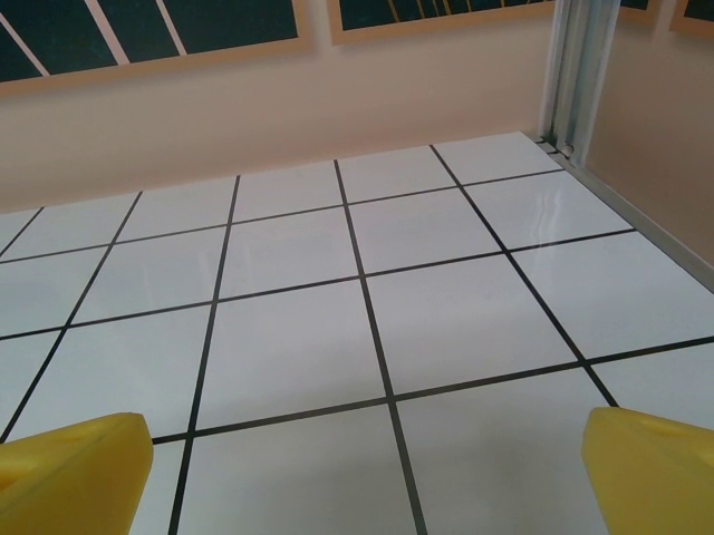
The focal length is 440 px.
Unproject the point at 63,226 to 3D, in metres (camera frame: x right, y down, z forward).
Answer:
(-0.272, -0.042, 0.404)

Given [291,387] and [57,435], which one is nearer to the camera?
[57,435]

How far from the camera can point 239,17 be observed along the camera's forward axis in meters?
0.397

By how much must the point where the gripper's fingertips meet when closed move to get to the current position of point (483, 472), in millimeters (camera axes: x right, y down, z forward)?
(51, 50, 91)

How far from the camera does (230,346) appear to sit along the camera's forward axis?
26.0cm

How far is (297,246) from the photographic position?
0.335 meters

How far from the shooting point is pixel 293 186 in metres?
0.416

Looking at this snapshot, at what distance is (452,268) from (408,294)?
3.9 cm

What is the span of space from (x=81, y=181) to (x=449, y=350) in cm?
43.1

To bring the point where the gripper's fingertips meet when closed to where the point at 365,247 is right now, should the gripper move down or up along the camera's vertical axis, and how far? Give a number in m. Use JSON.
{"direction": "up", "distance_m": 0.052}

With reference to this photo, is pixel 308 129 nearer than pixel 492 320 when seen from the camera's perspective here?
No

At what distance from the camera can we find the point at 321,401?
222 mm

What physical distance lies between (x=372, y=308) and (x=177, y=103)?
310mm

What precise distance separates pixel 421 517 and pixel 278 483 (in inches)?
2.46

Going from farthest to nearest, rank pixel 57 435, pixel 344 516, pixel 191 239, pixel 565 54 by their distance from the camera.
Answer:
pixel 565 54
pixel 191 239
pixel 344 516
pixel 57 435

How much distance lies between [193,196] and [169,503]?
0.300 metres

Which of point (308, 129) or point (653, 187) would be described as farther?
point (308, 129)

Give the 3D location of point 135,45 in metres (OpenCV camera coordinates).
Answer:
(-0.202, -0.208, 0.399)

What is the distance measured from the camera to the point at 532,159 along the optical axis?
405mm

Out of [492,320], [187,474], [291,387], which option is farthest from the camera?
[492,320]

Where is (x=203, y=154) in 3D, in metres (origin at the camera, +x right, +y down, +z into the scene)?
(-0.161, -0.124, 0.463)

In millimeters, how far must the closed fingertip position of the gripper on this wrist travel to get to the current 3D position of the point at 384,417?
123

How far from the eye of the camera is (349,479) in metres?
0.188

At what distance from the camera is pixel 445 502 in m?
0.177

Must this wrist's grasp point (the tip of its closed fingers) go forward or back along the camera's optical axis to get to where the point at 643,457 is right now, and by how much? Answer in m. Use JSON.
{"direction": "back", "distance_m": 0.018}

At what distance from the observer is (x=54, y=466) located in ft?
0.223

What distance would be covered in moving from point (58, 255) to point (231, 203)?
148mm
